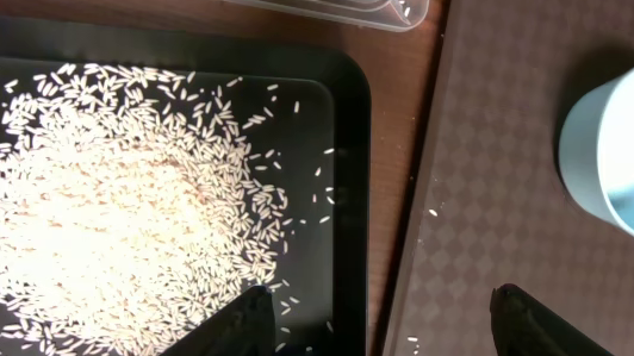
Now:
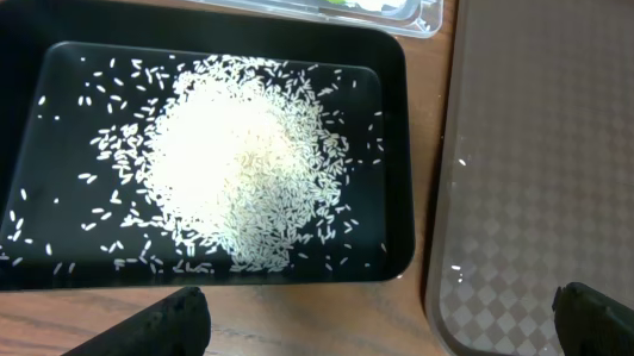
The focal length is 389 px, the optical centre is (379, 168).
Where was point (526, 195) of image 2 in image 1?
[502, 247]
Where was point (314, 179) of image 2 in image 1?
[240, 251]
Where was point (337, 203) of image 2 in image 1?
[272, 279]
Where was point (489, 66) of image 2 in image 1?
[483, 73]
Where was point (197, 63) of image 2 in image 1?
[40, 79]
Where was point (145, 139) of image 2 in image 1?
out of view
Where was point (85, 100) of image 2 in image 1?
out of view
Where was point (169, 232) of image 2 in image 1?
[35, 344]
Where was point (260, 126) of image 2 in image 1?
[157, 182]
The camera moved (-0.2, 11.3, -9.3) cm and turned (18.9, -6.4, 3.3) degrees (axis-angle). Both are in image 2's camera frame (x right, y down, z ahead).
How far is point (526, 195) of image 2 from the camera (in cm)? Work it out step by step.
Match in image 1: (502, 247)
Lens distortion: small
Corrected for the turn = (502, 247) rotated by (-18.9, 6.4, -3.3) degrees = (582, 393)
Shift in y = 393 - 195 = 198 px
Pixels from centre = 393 - 168 = 225 px
Depth = (focal length · move down - pixels from centre · move ahead) / shift = (389 · 11.3 - 225 · (-9.3)) / 198 = (4395.7 - (-2092.5)) / 198 = 6488.2 / 198 = 32.8 cm
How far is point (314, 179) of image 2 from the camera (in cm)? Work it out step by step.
Match in image 1: (240, 251)
Lens distortion: small
Corrected for the turn = (240, 251) rotated by (-18.9, 6.4, -3.3) degrees = (281, 403)
Shift in y = 403 - 179 = 224 px
Pixels from centre = 403 - 168 = 235 px
Depth = (focal length · move down - pixels from centre · move ahead) / shift = (389 · 11.3 - 235 · (-9.3)) / 224 = (4395.7 - (-2185.5)) / 224 = 6581.2 / 224 = 29.4 cm
